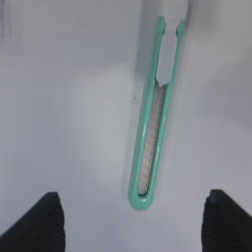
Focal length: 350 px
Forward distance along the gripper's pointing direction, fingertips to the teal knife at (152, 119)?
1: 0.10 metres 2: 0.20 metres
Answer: 1
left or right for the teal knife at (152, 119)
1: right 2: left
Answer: 1
